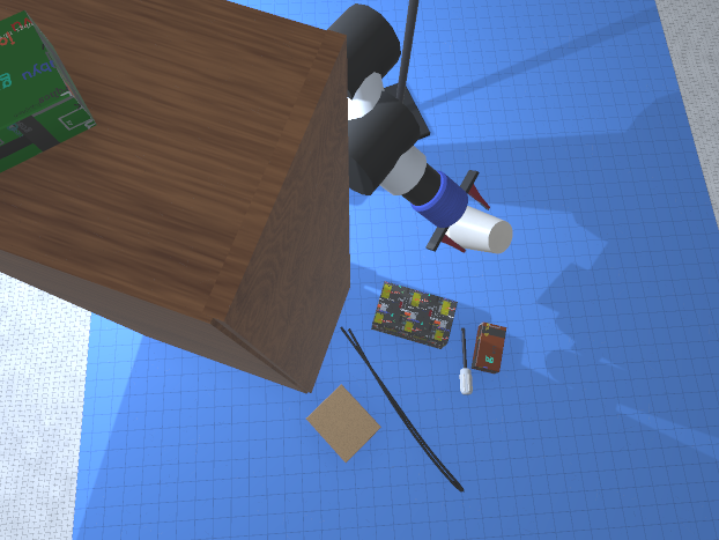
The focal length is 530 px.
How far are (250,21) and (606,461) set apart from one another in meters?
0.860

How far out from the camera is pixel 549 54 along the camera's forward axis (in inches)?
43.30

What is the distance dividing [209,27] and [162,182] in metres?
0.112

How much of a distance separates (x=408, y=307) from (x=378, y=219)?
0.661 ft

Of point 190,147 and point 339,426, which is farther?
point 339,426

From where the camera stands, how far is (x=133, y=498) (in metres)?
0.848

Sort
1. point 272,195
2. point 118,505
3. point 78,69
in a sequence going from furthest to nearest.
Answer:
1. point 118,505
2. point 78,69
3. point 272,195

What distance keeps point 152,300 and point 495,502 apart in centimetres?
74.6

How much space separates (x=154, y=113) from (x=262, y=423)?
2.172ft

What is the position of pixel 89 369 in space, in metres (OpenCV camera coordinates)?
(-0.460, 0.170, 0.905)

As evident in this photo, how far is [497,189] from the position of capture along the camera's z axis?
39.78 inches

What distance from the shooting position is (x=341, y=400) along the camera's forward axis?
0.863 meters

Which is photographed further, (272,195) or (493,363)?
(493,363)

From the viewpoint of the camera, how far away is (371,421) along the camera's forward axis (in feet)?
2.802

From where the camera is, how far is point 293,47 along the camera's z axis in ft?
1.108

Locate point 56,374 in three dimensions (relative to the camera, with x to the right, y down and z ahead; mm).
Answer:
(-1046, 359, 1829)

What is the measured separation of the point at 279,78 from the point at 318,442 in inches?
26.73

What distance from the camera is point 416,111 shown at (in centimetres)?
104.0

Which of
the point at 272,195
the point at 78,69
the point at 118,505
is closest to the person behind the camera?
the point at 272,195

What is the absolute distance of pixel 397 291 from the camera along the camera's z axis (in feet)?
2.880

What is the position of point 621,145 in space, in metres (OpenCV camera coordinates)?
(0.519, -0.247, 1.041)

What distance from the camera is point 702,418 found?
894 millimetres

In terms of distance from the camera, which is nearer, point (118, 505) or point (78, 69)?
point (78, 69)
